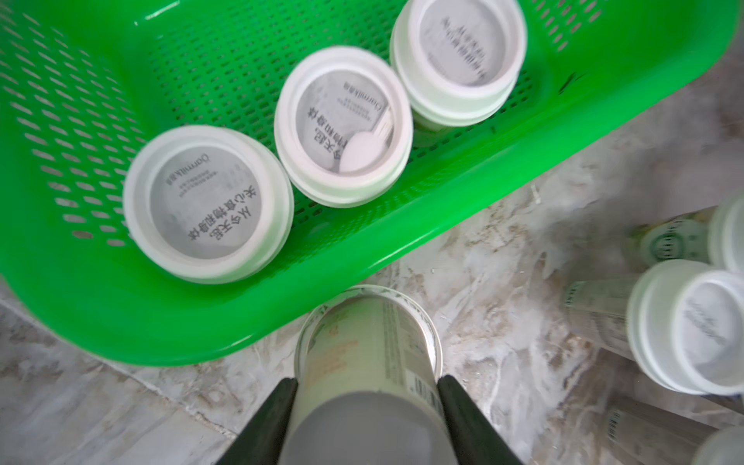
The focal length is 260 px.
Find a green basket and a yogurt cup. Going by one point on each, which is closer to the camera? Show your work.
Green basket: pixel (112, 71), depth ≈ 17.7 cm
Yogurt cup: pixel (207, 189), depth ≈ 12.0 cm
Compare the depths: 12.0 < 17.7
Closer to the camera: yogurt cup
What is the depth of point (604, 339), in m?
0.180
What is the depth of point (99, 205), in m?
0.124
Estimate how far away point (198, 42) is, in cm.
19.7
